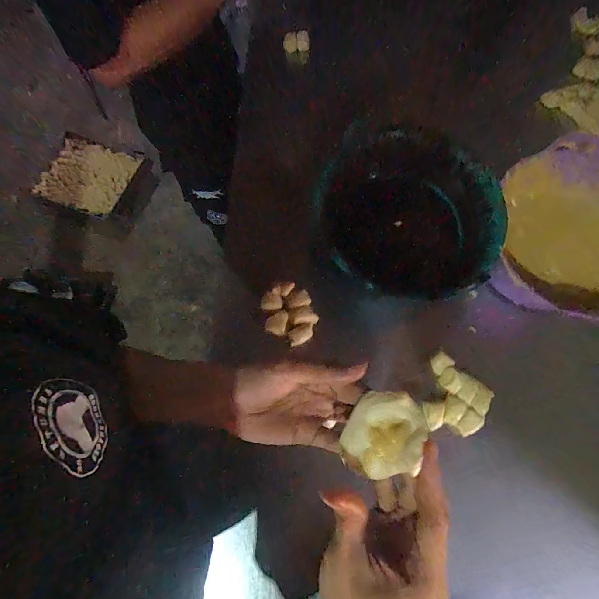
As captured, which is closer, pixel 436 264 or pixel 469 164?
pixel 469 164

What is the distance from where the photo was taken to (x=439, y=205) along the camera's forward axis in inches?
18.50

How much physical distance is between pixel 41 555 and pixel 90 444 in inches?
6.03

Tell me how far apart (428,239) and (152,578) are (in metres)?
0.574

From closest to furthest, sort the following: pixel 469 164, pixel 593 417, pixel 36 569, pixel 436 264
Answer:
pixel 36 569, pixel 469 164, pixel 436 264, pixel 593 417

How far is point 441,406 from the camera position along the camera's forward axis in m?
0.505

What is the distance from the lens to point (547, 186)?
543 millimetres

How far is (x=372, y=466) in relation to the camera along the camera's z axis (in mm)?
215

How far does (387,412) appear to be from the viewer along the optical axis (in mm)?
220

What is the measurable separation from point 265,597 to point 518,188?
783 mm

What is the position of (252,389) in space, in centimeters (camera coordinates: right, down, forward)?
(-3.9, 7.5, 25.2)

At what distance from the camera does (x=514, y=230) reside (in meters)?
0.597

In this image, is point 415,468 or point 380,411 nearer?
point 415,468

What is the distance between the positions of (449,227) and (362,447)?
1.340ft

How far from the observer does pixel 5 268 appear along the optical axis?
0.314 meters

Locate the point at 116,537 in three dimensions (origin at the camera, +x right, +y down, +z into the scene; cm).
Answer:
(-19.4, 25.2, 32.2)

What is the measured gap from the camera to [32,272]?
1.085 feet

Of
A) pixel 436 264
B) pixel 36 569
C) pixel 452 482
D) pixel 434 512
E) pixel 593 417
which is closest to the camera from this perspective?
pixel 434 512

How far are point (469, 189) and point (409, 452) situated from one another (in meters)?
0.401

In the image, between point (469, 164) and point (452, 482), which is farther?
point (452, 482)

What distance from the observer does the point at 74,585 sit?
290 millimetres

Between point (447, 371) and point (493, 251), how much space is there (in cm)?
21.8

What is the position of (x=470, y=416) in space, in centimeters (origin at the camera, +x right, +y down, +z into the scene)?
(28.4, 19.4, 50.3)
